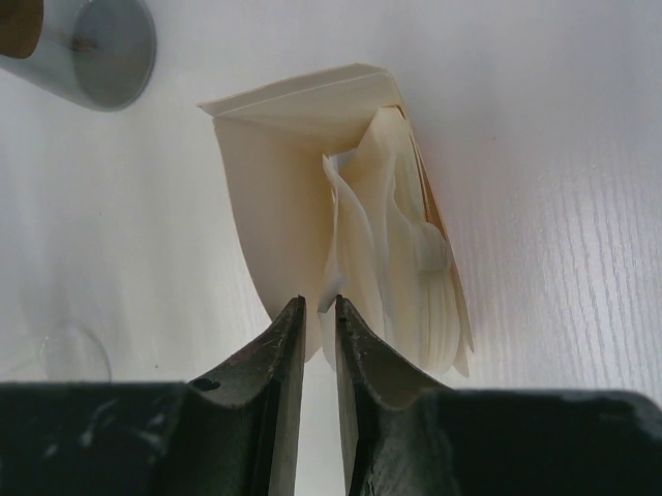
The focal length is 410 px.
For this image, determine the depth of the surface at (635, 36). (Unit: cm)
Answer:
I'd say 18.4 cm.
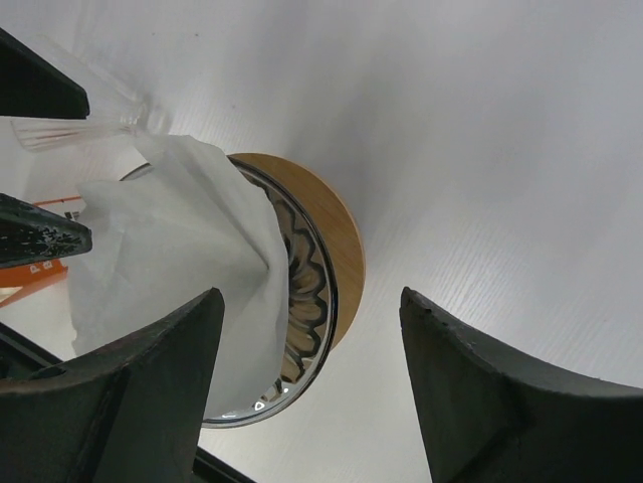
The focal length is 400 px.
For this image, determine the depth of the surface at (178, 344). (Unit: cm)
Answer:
I'd say 9.9 cm.
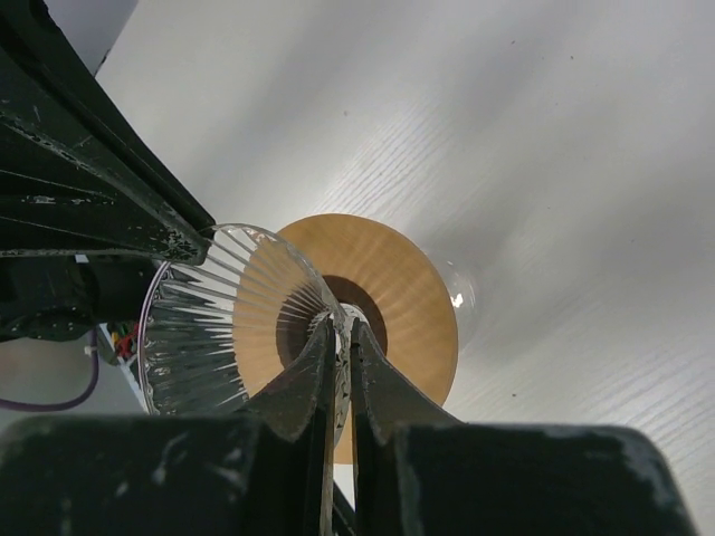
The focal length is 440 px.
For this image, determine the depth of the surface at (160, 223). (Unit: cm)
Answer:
I'd say 14.1 cm.
